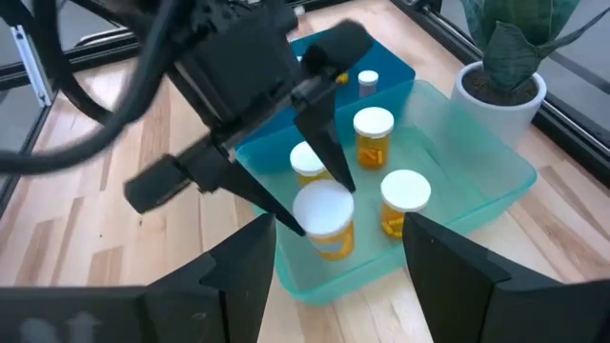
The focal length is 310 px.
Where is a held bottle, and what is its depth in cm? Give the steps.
Pixel: (326, 221)
Opposite edges: (297, 220), (352, 220)
Size in the image = 352 - 297 = 55 px
Actual size ~ 3.9 cm
Depth = focal length * actual size / size in the image = 310 * 3.9 / 55 = 22.0 cm
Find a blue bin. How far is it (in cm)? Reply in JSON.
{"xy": [396, 69], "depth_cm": 43.6}
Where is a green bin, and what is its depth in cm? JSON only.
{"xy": [496, 176], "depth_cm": 34.0}
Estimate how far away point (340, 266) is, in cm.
31.8
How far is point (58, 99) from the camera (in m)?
0.61
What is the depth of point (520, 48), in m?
0.27
